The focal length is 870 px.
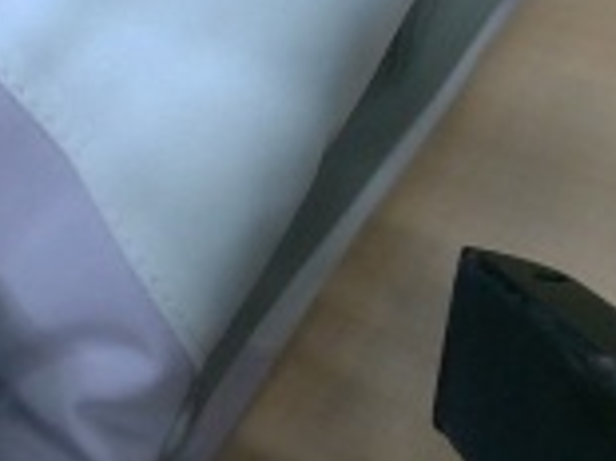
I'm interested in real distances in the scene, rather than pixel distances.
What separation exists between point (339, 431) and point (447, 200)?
0.041 metres

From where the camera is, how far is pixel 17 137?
0.270 feet

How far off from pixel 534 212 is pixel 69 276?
8.4cm

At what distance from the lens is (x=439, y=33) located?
0.419 feet

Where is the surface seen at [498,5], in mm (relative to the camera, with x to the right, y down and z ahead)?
(26, -32, 134)

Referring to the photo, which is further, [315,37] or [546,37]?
[546,37]

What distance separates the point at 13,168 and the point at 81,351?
0.066 ft

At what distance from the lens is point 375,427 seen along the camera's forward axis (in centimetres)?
13.1

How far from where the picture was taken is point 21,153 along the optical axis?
0.271ft

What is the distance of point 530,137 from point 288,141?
0.233 ft

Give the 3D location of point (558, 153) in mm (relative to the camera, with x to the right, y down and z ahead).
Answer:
(38, -12, 150)

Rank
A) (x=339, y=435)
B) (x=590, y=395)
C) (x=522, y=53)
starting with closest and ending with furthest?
(x=590, y=395) < (x=339, y=435) < (x=522, y=53)

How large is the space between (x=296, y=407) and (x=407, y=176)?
0.042 metres

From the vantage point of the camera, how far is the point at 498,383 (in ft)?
0.300

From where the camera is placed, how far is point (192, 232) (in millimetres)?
86

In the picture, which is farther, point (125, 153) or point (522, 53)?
point (522, 53)

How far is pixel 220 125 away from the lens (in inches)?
3.39

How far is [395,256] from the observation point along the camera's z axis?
0.465ft

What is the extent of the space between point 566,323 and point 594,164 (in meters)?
0.071

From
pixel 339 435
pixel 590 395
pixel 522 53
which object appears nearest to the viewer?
pixel 590 395

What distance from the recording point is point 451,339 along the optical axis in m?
0.100

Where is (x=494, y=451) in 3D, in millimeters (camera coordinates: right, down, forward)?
(18, 22, 92)

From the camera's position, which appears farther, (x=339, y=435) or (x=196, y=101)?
(x=339, y=435)
